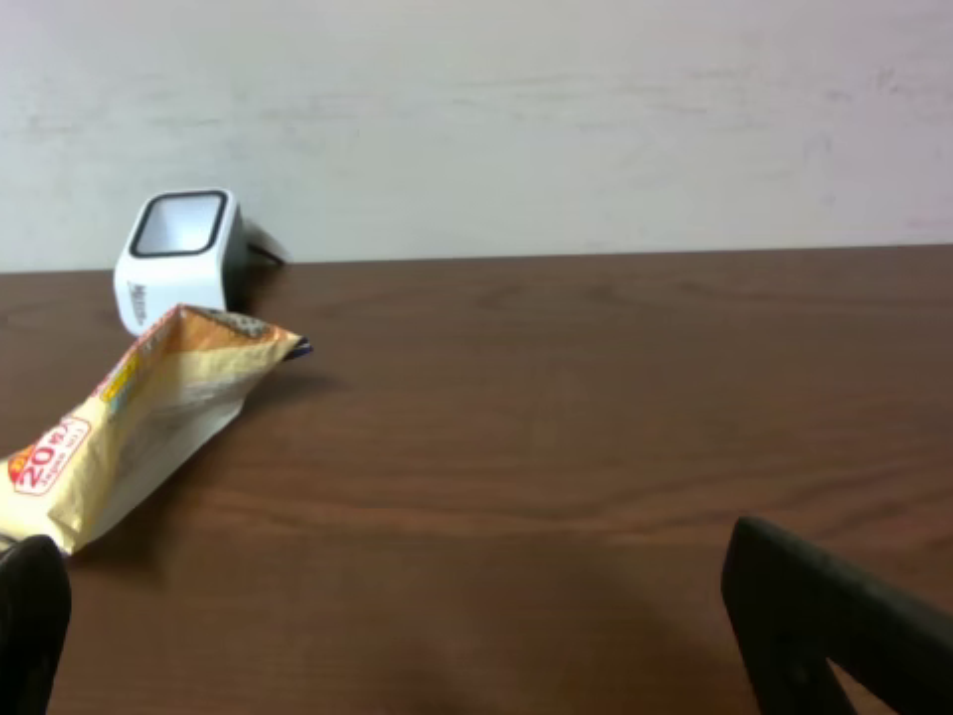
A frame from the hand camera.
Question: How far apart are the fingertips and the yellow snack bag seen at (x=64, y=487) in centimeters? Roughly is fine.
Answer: 23 cm

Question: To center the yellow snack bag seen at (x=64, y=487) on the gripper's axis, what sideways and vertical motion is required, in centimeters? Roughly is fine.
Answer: 14 cm to the left and 10 cm down

